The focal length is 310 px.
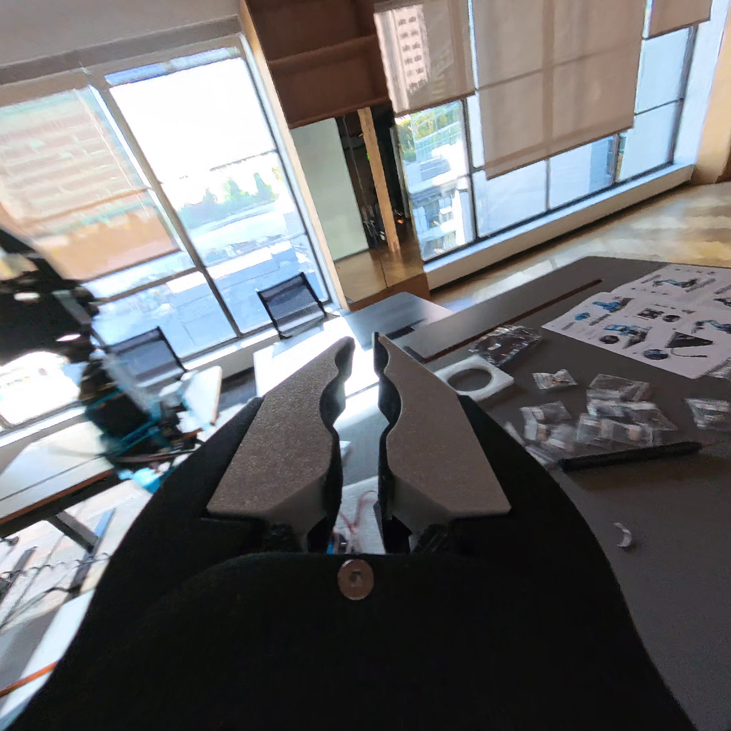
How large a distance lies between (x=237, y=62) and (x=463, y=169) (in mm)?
2574

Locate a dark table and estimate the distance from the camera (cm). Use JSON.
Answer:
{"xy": [632, 554], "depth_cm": 31.6}

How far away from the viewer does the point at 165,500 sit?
6.7 cm

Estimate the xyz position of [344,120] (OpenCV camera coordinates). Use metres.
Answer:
(-0.179, -2.078, 2.605)

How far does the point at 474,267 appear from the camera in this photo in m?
4.00

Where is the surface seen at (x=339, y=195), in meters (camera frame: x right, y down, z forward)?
(-0.235, -1.561, 2.810)

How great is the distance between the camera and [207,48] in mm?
2458

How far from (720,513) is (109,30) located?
12.666 feet

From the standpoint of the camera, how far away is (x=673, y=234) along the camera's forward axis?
3425 mm

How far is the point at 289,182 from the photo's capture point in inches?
125.71

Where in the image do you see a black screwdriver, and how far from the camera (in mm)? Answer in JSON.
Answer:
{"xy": [629, 455], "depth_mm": 392}

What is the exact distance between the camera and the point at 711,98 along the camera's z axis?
13.648ft

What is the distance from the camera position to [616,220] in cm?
430.8

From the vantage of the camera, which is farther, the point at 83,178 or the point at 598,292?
the point at 83,178

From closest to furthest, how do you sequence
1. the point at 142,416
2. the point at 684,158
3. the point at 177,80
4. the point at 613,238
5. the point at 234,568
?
the point at 234,568
the point at 142,416
the point at 177,80
the point at 613,238
the point at 684,158

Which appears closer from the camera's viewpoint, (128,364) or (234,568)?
(234,568)

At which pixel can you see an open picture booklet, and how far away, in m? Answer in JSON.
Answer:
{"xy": [652, 328], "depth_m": 0.591}

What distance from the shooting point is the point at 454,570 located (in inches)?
2.01

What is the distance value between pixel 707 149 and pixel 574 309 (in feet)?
21.14

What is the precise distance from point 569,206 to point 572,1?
210.0 centimetres
